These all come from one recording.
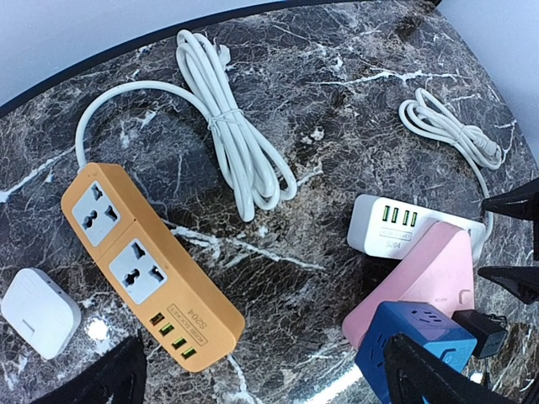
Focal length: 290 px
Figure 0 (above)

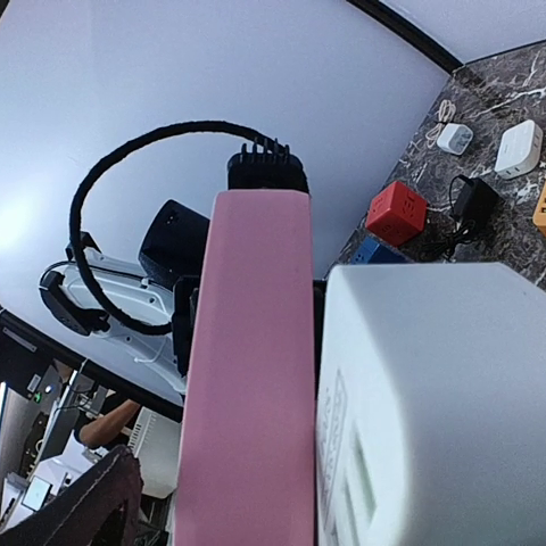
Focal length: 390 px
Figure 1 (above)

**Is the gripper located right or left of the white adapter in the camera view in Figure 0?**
right

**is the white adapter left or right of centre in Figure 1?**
right

